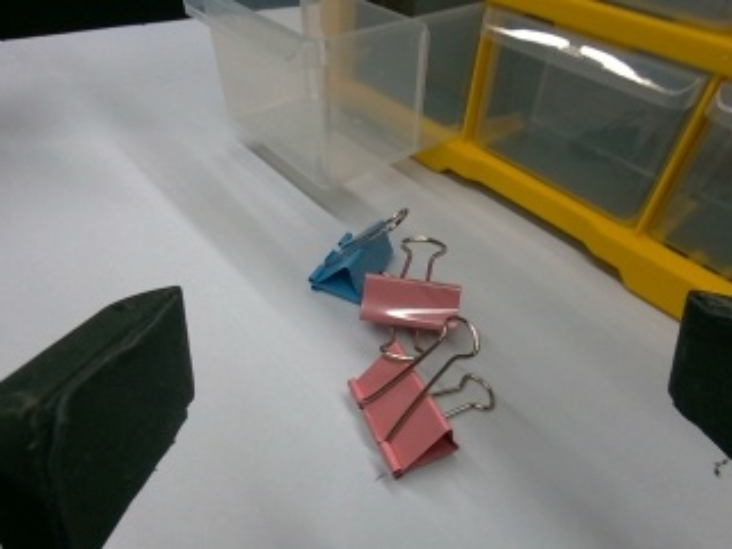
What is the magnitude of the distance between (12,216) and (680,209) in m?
0.34

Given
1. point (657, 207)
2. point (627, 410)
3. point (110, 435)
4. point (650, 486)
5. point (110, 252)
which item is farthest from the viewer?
point (110, 252)

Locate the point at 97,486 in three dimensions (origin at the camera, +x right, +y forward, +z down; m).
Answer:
(-0.033, 0.063, 0.026)

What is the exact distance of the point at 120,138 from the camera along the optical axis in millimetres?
346

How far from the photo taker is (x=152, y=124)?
36.4 cm

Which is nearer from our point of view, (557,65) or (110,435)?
(110,435)

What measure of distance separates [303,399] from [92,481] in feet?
0.45

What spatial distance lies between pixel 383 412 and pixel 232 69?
220 mm

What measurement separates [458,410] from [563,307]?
8.7cm

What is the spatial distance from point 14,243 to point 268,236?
0.13 metres

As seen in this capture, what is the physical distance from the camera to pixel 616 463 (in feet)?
0.59

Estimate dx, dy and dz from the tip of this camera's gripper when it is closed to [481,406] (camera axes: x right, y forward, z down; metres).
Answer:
(0.032, 0.084, 0.046)

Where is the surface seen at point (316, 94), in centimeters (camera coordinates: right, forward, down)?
(-2.3, 23.3, -8.4)

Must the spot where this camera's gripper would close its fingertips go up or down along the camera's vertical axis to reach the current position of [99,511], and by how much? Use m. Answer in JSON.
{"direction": "down", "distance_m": 0.023}

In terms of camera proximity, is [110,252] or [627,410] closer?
[627,410]

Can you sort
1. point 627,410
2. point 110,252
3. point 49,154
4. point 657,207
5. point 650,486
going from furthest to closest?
point 49,154 → point 110,252 → point 657,207 → point 627,410 → point 650,486

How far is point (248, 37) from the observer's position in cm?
24.2

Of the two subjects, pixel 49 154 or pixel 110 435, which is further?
pixel 49 154

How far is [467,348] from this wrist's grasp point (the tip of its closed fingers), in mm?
115

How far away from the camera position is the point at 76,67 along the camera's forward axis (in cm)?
43.3

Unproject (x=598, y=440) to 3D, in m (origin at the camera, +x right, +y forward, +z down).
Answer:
(0.090, 0.188, 0.064)

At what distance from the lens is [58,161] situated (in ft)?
1.05

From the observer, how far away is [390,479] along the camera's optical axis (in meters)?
0.17

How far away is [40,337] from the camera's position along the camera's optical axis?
213mm

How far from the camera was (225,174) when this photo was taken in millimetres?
317

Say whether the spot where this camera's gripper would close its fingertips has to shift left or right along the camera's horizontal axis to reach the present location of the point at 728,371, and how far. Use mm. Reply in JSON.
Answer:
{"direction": "right", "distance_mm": 44}

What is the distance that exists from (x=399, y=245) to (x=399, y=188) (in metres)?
0.06
